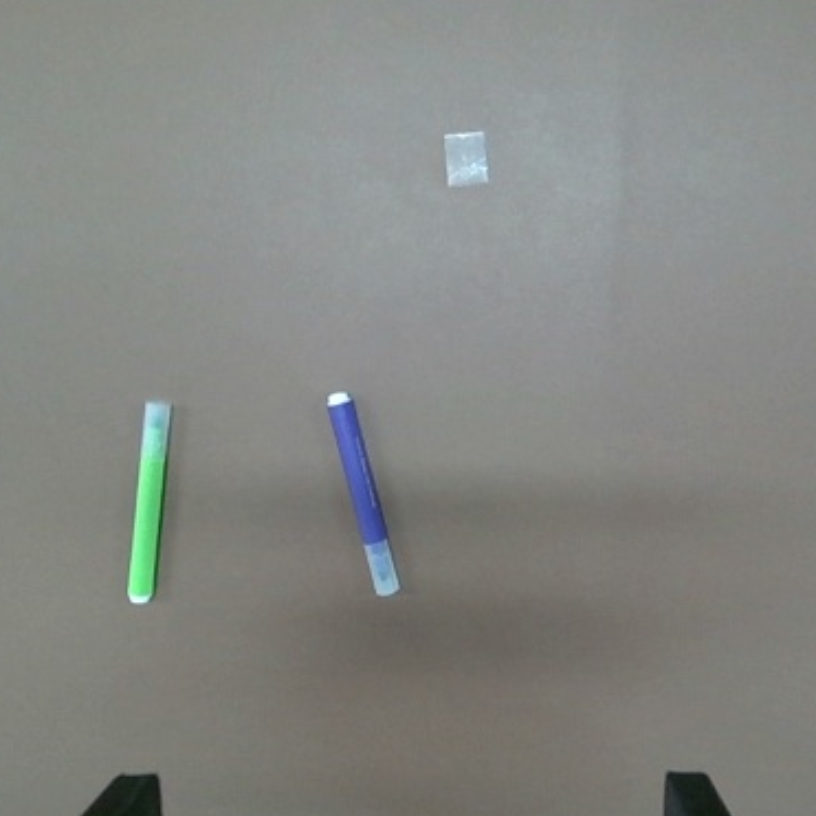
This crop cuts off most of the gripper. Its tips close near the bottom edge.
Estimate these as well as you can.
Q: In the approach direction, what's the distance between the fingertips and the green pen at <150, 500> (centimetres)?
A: 38.3 centimetres
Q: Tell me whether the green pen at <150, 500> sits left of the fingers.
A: yep
